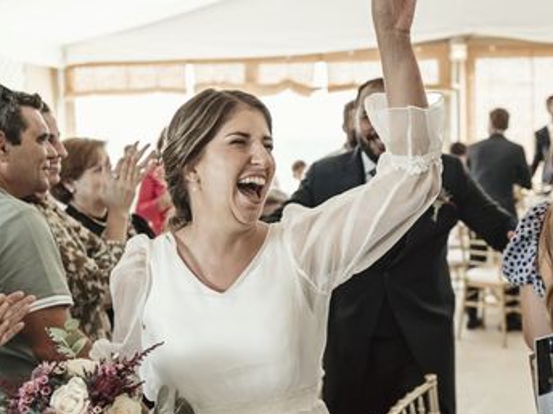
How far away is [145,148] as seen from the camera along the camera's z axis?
8.89 ft

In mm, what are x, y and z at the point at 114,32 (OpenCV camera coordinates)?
(-1832, -1985, 9548)

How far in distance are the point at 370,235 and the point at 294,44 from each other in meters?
7.94

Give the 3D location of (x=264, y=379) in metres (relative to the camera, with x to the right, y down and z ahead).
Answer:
(-0.02, 0.32, 1.58)

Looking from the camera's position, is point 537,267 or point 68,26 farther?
point 68,26

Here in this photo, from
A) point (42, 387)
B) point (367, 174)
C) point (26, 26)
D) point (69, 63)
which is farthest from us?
point (69, 63)

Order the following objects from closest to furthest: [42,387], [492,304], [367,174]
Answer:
[42,387] → [367,174] → [492,304]

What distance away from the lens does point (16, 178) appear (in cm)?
226

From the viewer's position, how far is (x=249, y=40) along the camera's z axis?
939 cm

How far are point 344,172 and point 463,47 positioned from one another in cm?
669

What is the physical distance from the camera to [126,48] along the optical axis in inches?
378

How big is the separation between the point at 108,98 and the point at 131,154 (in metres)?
7.74

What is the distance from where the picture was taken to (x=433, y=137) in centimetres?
152

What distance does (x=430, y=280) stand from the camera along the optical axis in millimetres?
2840

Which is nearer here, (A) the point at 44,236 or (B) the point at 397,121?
(B) the point at 397,121

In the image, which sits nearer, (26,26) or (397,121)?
(397,121)

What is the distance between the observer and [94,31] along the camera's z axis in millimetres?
9129

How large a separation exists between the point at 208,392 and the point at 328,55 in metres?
8.27

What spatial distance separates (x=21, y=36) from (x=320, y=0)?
10.5 feet

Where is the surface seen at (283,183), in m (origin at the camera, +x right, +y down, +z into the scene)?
(0.10, -0.30, 10.64)

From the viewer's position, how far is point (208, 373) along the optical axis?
160 cm

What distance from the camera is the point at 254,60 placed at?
973 centimetres

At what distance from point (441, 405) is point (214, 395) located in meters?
1.51
